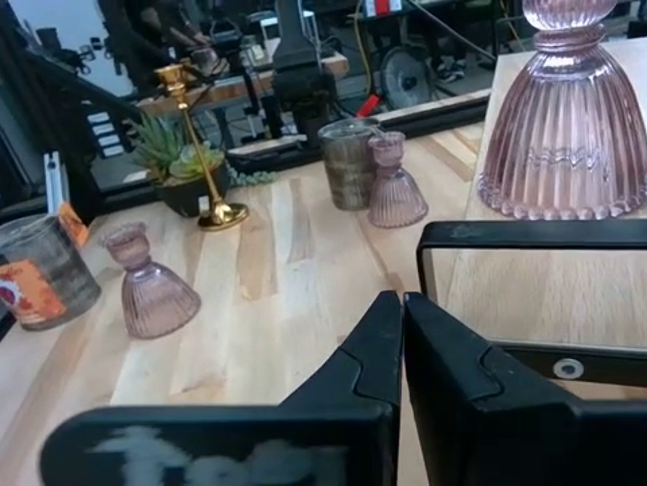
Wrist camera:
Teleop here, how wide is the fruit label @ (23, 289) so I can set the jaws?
2.6 inches.
